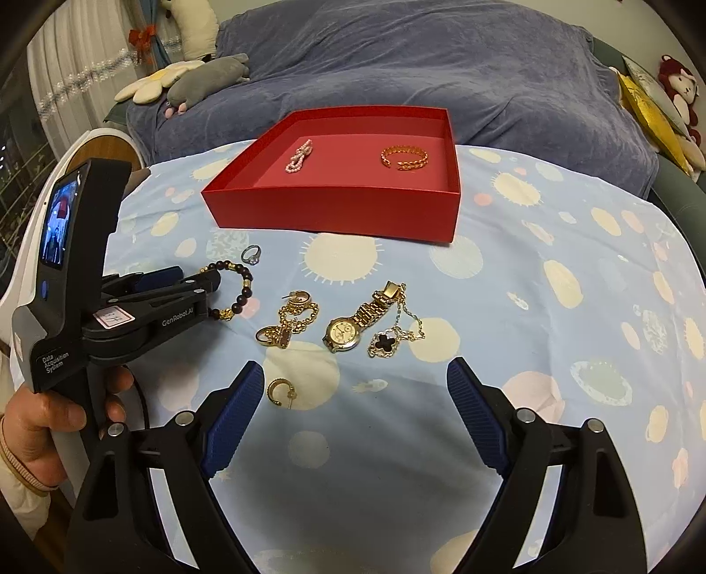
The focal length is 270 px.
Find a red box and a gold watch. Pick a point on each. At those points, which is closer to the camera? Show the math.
Red box: at (344, 190), depth ≈ 19.7 cm
Gold watch: at (344, 331), depth ≈ 17.5 cm
Depths: 17.5 < 19.7
Closer: gold watch
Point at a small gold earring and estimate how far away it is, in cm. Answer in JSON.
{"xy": [276, 383], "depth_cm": 15.9}
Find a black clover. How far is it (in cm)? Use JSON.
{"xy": [383, 343], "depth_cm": 17.0}
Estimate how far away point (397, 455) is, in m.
0.127
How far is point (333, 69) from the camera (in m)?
0.844
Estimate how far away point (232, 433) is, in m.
0.076
